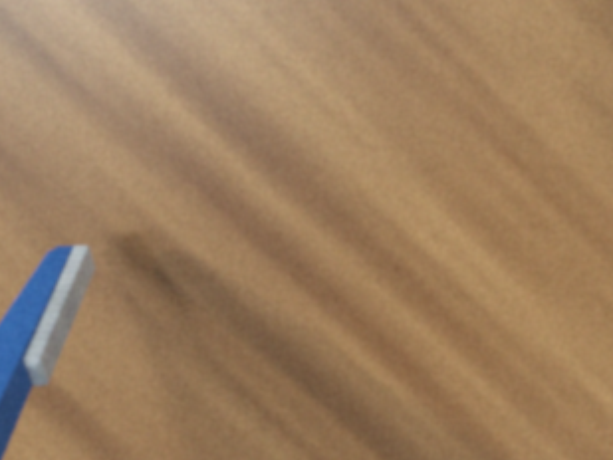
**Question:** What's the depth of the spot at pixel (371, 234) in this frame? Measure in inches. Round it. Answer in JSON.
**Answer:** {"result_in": 5}

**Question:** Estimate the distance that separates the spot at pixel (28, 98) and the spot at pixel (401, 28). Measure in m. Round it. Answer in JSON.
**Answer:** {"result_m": 0.05}

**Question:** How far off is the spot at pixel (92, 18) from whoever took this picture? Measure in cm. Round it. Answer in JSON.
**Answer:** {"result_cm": 12}

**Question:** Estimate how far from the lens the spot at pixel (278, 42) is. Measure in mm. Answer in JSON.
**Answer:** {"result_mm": 120}

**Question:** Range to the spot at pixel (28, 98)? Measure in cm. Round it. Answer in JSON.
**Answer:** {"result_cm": 13}

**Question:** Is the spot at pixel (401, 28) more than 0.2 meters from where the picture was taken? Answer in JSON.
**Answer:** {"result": false}

